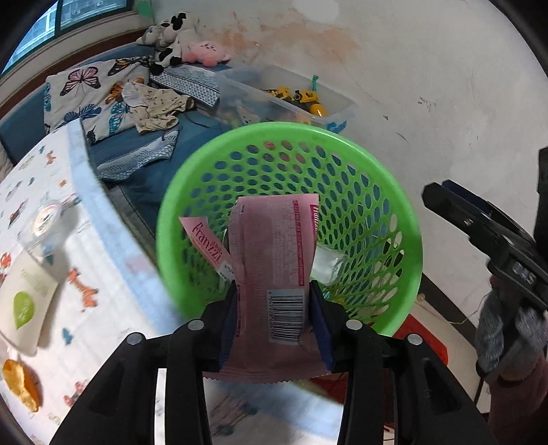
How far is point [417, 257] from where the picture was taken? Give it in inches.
That's 7.3 in.

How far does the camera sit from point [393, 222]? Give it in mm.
Somewhere near 229 mm.

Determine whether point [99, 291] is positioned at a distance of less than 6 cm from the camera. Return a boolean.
false

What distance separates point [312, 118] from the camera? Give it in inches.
Looks like 18.6 in.

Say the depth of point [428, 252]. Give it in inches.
31.5 in.

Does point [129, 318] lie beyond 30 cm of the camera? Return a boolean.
false

